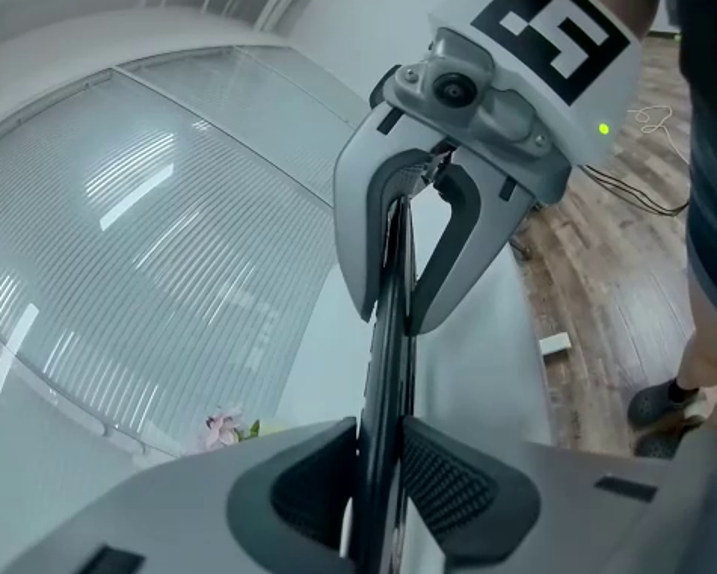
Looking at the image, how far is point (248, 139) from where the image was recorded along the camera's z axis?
86.9 centimetres

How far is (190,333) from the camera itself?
50.3 cm

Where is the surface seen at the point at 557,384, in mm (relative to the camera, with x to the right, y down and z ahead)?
(711, 338, 599)

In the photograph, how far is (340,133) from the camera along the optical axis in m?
1.398

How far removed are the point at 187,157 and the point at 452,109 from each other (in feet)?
3.098

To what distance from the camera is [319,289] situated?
31.35 inches

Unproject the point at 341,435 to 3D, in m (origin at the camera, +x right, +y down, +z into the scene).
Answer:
(-0.008, 0.061, 0.083)

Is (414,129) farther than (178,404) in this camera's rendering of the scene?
No

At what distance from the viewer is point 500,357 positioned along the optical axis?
17.2 centimetres

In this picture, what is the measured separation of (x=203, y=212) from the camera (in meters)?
0.642

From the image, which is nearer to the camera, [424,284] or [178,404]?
[424,284]

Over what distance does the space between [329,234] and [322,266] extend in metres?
0.167

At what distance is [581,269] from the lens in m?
0.724

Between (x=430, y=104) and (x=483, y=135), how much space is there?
0.106ft

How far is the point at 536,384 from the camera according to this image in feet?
0.448

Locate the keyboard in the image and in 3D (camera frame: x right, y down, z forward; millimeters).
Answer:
(388, 340), at (15, 26, 108)
